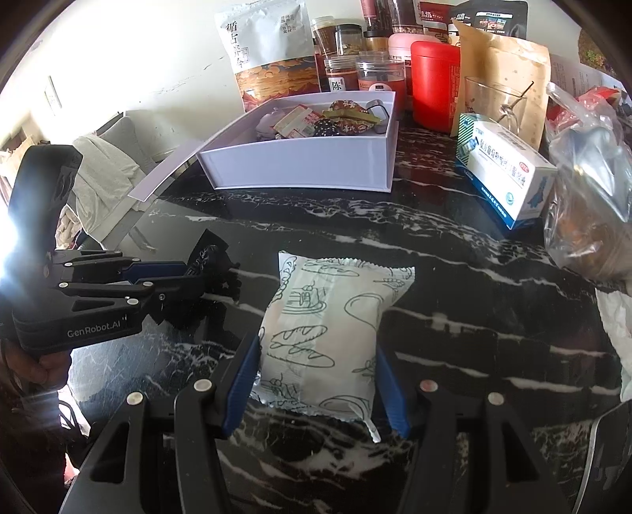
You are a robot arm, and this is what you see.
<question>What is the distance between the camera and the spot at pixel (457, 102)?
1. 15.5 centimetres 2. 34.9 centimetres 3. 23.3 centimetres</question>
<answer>3. 23.3 centimetres</answer>
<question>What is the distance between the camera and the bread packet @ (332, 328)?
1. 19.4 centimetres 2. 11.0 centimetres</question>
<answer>2. 11.0 centimetres</answer>
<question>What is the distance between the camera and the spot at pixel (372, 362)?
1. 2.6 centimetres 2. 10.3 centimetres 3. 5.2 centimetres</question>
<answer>2. 10.3 centimetres</answer>
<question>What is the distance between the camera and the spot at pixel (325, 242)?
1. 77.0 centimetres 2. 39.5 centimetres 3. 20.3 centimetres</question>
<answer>3. 20.3 centimetres</answer>
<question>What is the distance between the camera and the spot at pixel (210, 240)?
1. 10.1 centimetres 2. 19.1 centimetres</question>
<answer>2. 19.1 centimetres</answer>
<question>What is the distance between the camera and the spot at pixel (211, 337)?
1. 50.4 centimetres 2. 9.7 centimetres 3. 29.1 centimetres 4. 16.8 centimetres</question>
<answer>4. 16.8 centimetres</answer>
